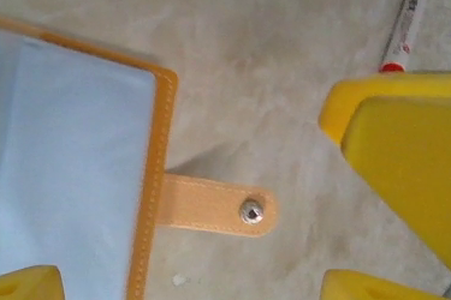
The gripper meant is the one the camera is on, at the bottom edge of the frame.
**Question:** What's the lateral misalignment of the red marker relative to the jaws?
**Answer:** 16.5 centimeters right

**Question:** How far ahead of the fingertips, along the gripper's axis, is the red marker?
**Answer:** 28.7 centimeters

